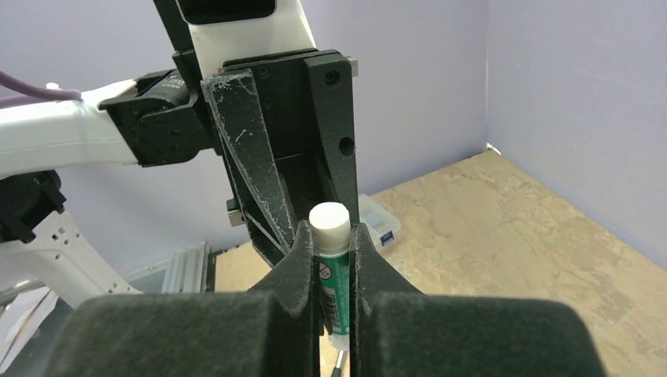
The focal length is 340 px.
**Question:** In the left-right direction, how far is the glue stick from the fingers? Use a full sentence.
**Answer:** Lining my fingers up with the glue stick takes a sideways move of 0.002 metres to the left.

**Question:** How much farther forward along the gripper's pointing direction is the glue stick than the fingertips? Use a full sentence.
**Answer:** Only counting the approach direction, the glue stick is forward of the fingertip plane by 0.006 metres.

